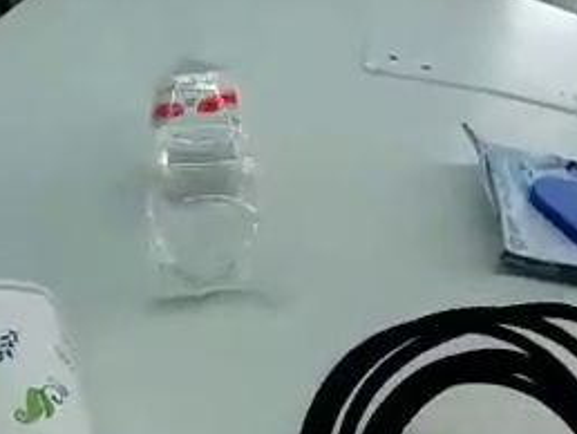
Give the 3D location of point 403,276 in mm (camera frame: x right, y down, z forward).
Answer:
(58, 30, 233)

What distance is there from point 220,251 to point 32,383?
0.107 metres

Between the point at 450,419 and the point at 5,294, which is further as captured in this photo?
the point at 450,419

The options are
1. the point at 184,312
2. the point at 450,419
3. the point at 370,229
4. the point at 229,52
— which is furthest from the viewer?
the point at 229,52

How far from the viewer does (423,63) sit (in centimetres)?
44.4

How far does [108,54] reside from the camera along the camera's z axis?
0.404m

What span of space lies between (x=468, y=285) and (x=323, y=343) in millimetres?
89

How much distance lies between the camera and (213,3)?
1.725 feet

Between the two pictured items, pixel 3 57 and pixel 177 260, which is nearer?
pixel 177 260

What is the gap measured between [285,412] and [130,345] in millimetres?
73

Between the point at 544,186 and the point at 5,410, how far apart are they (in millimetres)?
324

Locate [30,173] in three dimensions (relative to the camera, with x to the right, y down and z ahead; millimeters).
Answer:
(-168, -35, 274)

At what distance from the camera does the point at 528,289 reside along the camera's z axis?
235mm

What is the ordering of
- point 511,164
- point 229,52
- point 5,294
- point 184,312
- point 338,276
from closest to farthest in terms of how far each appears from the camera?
point 5,294
point 184,312
point 338,276
point 511,164
point 229,52

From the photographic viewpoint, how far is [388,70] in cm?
41.6

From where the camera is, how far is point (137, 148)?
295 millimetres

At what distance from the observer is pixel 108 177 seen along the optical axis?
272mm

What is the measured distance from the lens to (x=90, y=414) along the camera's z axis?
16.6cm

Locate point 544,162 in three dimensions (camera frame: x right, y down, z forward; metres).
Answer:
(0.193, -0.049, 0.323)

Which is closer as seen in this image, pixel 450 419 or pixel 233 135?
pixel 450 419

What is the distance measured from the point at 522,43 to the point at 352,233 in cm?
50.9

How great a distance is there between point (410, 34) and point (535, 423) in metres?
0.455

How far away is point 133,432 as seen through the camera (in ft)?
0.533
